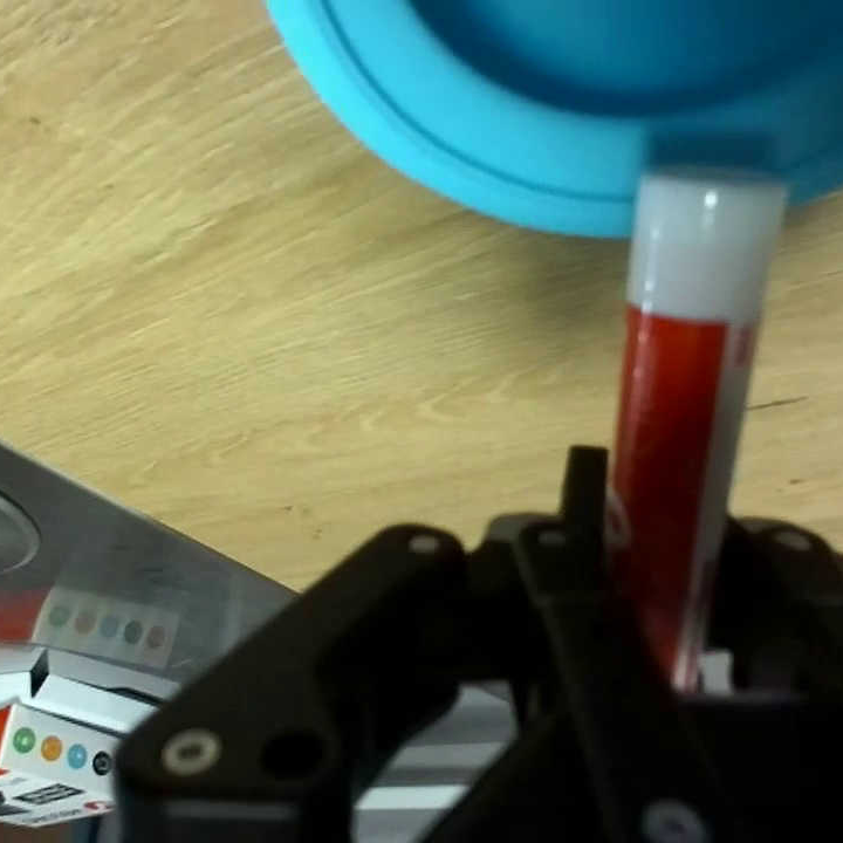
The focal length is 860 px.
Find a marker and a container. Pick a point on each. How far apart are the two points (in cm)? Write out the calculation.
Marker: at (676, 422), depth ≈ 12.1 cm
Container: at (493, 152), depth ≈ 13.0 cm
Difference in the image plane ≈ 4.8 cm
Depth difference = 13.0 − 12.1 = 0.9 cm
Distance = √(difference in the image plane² + depth difference²) = √(4.8² + 0.9²) = 4.9 cm
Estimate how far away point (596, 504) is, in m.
0.140
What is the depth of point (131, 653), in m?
0.651
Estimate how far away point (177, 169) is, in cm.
22.5
